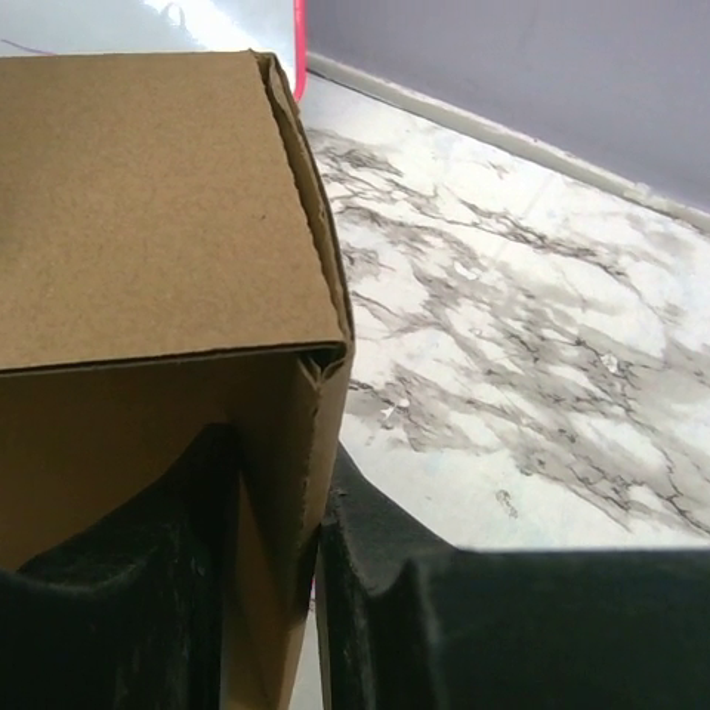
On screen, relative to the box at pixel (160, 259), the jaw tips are lower.
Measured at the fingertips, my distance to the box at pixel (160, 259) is 3.6 inches.
